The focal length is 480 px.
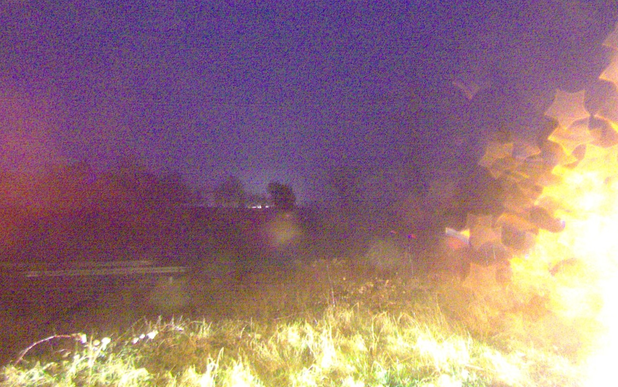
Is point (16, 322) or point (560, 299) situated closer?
point (560, 299)

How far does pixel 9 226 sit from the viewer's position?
236 ft

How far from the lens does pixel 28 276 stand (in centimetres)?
2773

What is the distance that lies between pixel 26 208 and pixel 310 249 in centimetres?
4999

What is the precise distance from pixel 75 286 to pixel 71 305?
2.36 metres

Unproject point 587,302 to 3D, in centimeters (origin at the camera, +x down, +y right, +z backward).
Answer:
(154, 410, -681)

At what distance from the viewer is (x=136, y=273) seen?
2795cm

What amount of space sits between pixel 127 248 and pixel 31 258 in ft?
67.2

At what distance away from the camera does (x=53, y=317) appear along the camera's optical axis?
25261 millimetres

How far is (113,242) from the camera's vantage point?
67.7 meters

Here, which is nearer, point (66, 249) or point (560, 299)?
point (560, 299)

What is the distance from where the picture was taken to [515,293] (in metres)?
7.05

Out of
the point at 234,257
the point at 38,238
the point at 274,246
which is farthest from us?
the point at 38,238

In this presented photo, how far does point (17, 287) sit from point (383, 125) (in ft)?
94.8

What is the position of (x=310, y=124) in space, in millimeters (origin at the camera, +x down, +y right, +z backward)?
(-350, 9, -2529)

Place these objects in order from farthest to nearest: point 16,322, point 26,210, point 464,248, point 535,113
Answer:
point 26,210 → point 464,248 → point 16,322 → point 535,113

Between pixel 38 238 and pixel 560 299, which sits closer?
pixel 560 299

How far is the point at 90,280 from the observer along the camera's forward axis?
27913 millimetres

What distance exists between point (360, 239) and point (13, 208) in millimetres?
54837

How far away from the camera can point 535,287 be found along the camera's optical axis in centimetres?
748

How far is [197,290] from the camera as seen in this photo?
1984 centimetres

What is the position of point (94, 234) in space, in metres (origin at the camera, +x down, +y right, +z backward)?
(6.44, -34.78, -78.18)

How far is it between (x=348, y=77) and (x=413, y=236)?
79.2m
